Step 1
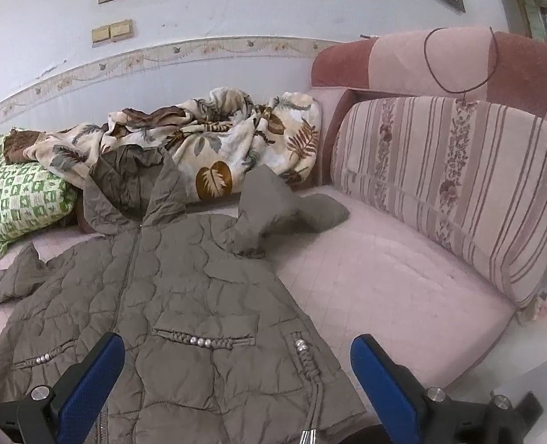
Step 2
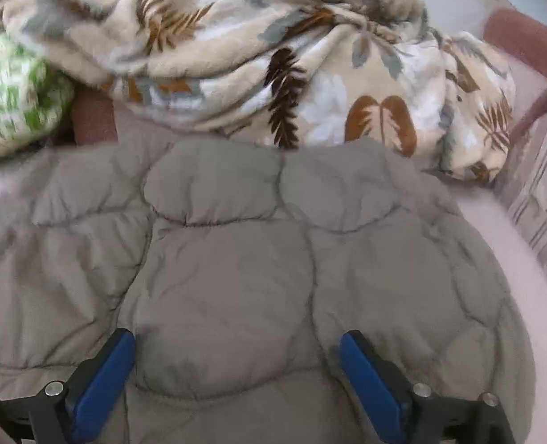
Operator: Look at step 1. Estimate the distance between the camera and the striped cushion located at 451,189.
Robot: 48.6 cm
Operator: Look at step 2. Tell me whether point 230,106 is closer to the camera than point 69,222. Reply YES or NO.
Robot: NO
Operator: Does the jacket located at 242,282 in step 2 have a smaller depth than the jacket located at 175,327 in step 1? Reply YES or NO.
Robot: YES
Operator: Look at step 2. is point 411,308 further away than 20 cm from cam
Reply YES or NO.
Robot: NO
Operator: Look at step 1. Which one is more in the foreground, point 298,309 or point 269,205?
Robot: point 298,309
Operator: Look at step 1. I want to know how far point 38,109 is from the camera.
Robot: 73.6 cm
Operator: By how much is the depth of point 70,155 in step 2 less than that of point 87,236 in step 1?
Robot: 52.0 cm
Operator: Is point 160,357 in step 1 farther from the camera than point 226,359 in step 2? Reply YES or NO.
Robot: YES
